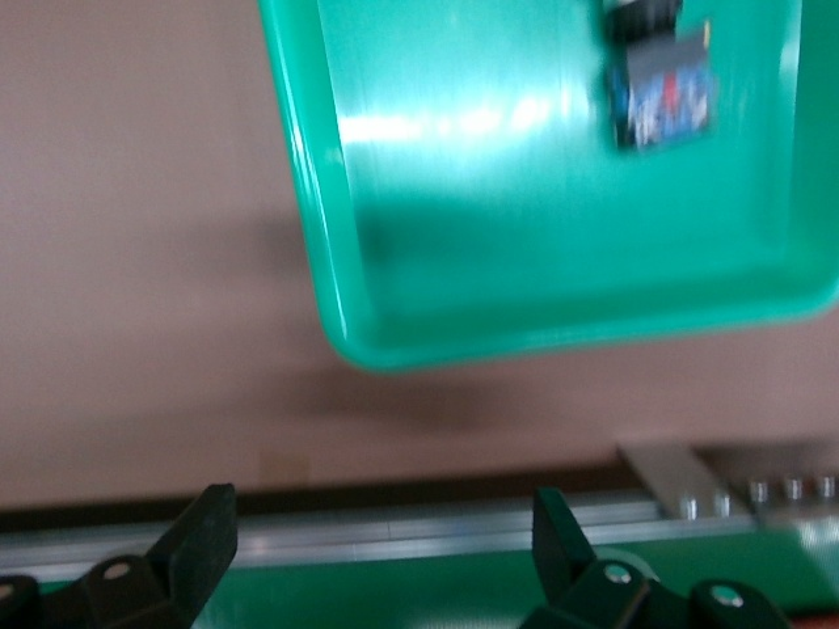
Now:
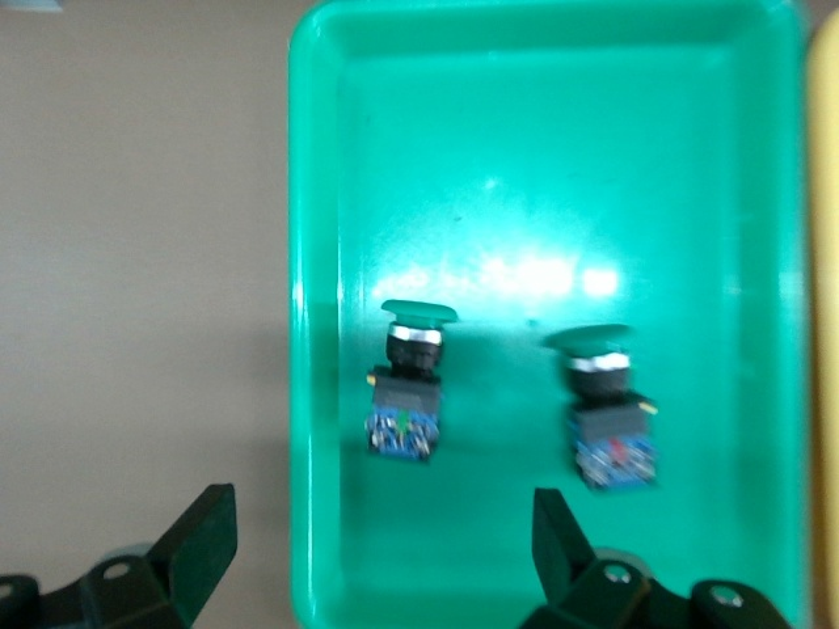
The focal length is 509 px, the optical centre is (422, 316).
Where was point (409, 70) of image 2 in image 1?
out of view
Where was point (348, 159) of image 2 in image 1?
out of view
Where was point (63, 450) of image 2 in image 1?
[31, 219]
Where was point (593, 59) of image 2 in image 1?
out of view
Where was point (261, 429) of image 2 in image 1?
[250, 155]
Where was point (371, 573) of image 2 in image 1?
[401, 297]
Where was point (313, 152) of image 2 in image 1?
out of view
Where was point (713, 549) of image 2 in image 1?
[769, 214]
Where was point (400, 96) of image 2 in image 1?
out of view
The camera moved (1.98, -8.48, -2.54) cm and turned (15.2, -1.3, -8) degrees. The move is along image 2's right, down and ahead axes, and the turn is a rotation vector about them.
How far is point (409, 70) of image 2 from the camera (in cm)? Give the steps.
Same point in image 1: out of view, so can't triangulate
Estimated depth ≈ 28.0 cm
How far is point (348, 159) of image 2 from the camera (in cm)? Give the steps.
Same point in image 1: out of view, so can't triangulate
Estimated depth ≈ 28.1 cm
